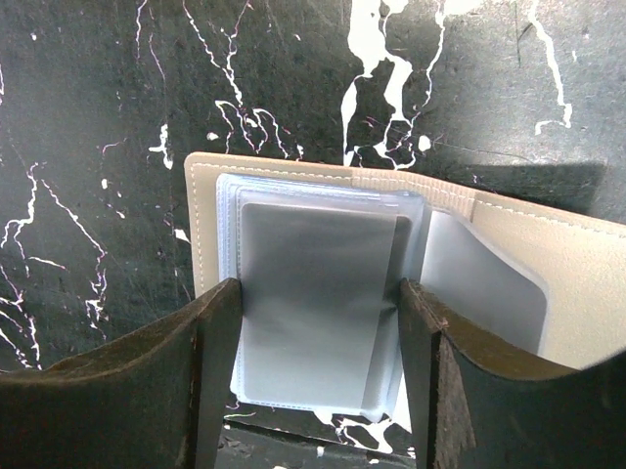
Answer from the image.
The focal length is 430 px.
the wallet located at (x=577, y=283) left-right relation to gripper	right
